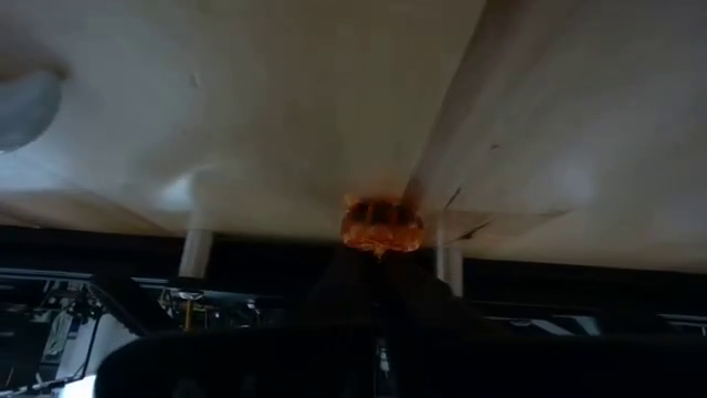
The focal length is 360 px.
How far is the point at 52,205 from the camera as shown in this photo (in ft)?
0.392

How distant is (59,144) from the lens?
0.250 ft

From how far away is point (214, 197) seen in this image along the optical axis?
10.1 centimetres

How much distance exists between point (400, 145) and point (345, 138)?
0.41 inches

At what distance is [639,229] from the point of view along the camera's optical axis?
0.343 feet

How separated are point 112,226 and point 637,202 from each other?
174 millimetres

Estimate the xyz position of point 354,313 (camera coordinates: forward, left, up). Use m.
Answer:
(0.065, 0.000, -0.020)

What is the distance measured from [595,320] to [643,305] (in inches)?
0.94

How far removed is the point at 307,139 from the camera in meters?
0.068

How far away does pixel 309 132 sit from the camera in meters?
0.065

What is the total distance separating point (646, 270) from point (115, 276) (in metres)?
0.236

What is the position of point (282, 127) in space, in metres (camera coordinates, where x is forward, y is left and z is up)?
(0.064, 0.013, 0.013)

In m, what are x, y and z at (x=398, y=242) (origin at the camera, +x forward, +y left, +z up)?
(0.097, -0.011, -0.011)

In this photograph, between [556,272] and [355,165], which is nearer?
[355,165]

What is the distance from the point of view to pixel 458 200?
91 millimetres

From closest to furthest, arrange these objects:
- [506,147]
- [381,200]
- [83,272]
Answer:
1. [506,147]
2. [381,200]
3. [83,272]

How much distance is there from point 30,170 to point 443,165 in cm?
10.4

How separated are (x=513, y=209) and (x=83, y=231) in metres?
0.177

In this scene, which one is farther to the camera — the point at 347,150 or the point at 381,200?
the point at 381,200

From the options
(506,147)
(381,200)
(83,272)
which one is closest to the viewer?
(506,147)

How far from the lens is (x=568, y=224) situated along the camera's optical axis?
104 millimetres

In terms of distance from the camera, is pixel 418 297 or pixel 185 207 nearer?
pixel 418 297

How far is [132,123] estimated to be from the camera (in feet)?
0.219
